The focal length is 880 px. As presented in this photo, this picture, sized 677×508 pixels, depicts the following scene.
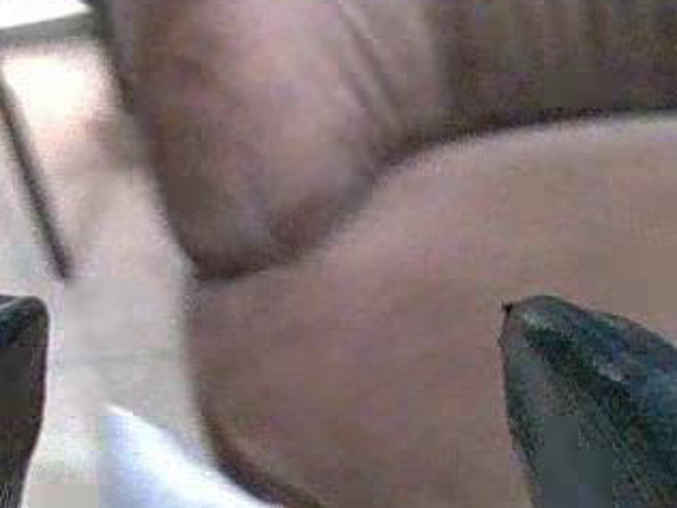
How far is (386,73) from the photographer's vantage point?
836mm

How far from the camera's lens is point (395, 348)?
0.662m

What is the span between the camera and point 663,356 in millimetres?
85

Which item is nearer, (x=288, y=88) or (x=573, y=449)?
(x=573, y=449)

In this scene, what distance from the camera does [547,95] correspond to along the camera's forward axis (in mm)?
902

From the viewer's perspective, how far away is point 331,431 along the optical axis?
24.83 inches

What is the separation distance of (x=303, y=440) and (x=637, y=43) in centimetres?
51.9

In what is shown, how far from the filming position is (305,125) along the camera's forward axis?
75.0cm

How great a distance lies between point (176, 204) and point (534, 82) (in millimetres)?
390

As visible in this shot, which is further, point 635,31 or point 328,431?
point 635,31

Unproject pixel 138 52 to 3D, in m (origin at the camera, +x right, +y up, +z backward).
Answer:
(-0.165, 0.165, -0.698)

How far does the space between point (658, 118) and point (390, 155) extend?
0.268 meters

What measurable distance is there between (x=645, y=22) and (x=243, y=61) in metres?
0.409

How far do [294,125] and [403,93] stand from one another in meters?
0.160

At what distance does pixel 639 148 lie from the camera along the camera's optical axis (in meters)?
0.860

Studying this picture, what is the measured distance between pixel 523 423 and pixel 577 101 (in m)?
0.848

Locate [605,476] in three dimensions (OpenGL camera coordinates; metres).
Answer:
(0.024, -0.020, -0.083)

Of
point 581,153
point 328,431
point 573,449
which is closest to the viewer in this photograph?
point 573,449

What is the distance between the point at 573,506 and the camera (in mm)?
91

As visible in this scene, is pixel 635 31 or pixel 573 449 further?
pixel 635 31

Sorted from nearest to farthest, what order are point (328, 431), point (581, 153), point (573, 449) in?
point (573, 449), point (328, 431), point (581, 153)

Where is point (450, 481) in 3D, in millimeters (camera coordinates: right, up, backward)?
(72, -151, -591)

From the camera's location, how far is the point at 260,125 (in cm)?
70.9
